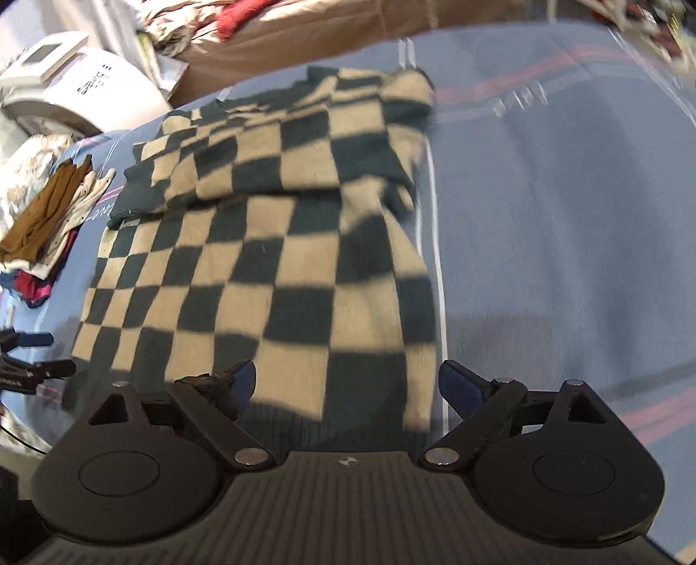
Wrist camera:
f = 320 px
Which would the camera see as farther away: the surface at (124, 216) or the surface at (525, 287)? The surface at (124, 216)
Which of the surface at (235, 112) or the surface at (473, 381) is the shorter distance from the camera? The surface at (473, 381)
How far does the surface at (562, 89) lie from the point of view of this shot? 22.7 cm
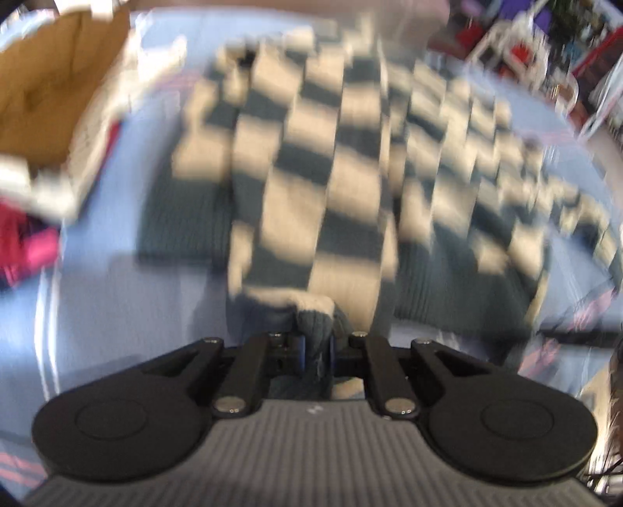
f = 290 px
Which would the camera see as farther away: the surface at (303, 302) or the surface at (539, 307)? The surface at (539, 307)
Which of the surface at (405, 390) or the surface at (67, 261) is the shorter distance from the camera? The surface at (405, 390)
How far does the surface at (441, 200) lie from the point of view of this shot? 24.1 cm
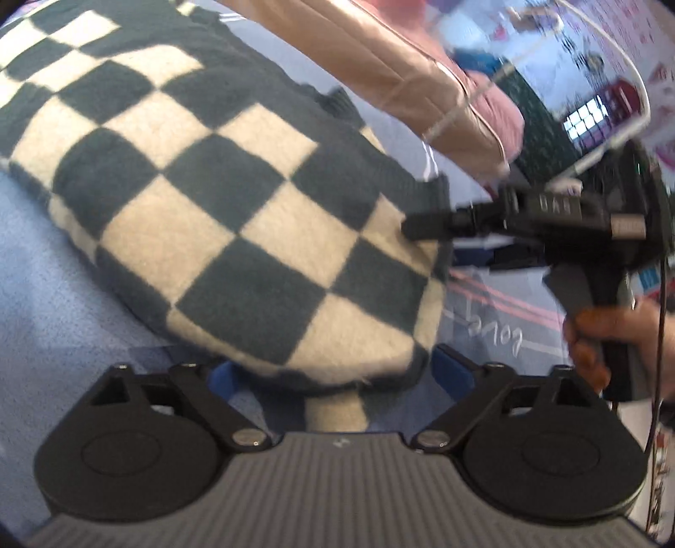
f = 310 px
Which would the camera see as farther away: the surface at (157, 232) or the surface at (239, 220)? The surface at (239, 220)
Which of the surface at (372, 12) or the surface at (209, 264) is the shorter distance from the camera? The surface at (209, 264)
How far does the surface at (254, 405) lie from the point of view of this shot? 12.4 cm
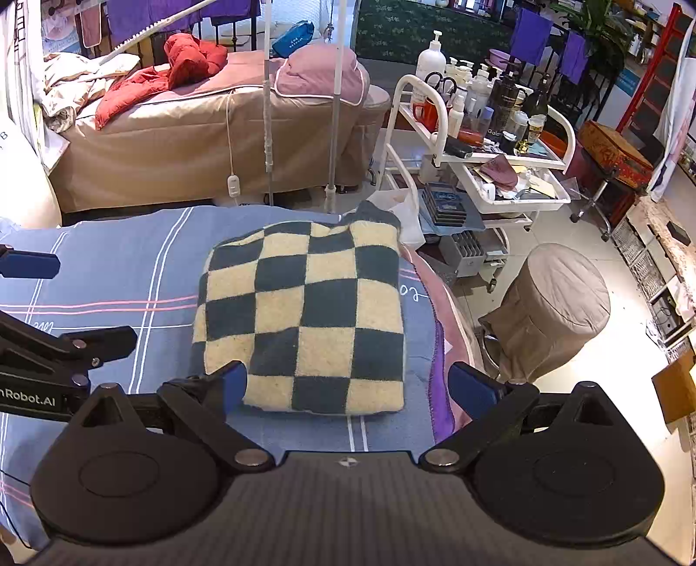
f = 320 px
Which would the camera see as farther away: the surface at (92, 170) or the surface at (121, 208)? The surface at (121, 208)
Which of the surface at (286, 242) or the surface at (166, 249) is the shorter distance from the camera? The surface at (286, 242)
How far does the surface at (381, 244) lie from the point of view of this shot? 29.7 cm
